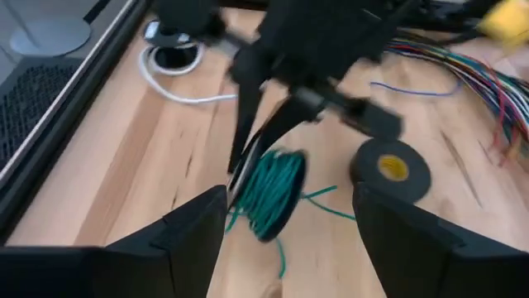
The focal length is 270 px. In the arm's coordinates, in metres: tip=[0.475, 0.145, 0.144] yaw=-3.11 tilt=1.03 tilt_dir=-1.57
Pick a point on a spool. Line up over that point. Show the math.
Spool: at (388, 165)
Going straight down, the gripper lands at: (270, 282)
Gap right in the image ≈ 0.119 m
Gap up in the image ≈ 0.106 m
Image right, in the arm's axes = (cos(yaw), sin(yaw)) = (cos(-3.11), sin(-3.11)) = (-1.000, -0.032)
Image up, in the arm's axes = (-sin(yaw), cos(yaw)) = (0.032, -1.000)
Move = gap right × image right + gap up × image up = 0.119 × (-1.000, -0.032) + 0.106 × (0.032, -1.000) = (-0.116, -0.110) m
Target = tip + move = (0.475, 0.145) + (-0.116, -0.110) = (0.359, 0.035) m
Length of the move = √((-0.116)² + (-0.110)²) = 0.160 m
Lined up to begin with (within 0.02 m)? 0.160 ≥ 0.02, so no
